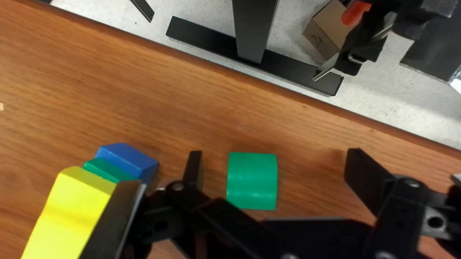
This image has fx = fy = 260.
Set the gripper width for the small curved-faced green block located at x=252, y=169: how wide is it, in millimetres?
The small curved-faced green block located at x=252, y=169: about 28 millimetres.

